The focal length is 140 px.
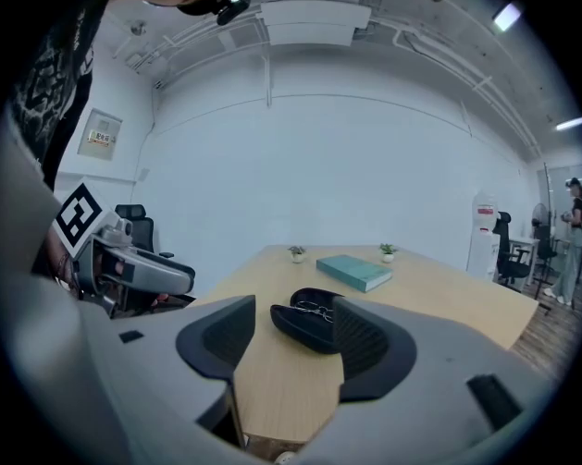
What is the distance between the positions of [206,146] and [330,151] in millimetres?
1220

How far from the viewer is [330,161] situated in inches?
41.63

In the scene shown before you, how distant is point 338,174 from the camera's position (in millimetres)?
1063

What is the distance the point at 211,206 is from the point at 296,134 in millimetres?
1026

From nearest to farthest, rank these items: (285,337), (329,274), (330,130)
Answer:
(285,337) < (329,274) < (330,130)

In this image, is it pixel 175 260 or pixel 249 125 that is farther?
pixel 175 260

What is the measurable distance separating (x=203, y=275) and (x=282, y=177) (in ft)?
4.187

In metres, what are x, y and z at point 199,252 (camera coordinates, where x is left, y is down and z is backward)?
(0.947, 0.215, -1.283)

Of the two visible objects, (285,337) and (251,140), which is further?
(251,140)

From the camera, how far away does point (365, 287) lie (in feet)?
1.207

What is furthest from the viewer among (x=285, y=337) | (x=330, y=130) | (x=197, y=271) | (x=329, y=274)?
(x=197, y=271)

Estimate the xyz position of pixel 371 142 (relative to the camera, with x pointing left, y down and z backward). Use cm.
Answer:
(-71.6, -79.2, -100.0)

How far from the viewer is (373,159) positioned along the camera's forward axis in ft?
3.334

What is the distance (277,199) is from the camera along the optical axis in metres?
1.136

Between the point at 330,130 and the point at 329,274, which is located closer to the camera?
the point at 329,274

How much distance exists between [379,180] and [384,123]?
608 millimetres

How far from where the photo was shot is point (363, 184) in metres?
1.050

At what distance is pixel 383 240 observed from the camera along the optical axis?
1080mm

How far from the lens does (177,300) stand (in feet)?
4.361

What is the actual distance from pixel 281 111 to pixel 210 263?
64.80 inches

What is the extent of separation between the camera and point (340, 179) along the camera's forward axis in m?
1.066

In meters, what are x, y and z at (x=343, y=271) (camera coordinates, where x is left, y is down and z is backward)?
(-0.183, 0.135, -0.457)

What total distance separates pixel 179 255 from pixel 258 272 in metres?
1.372
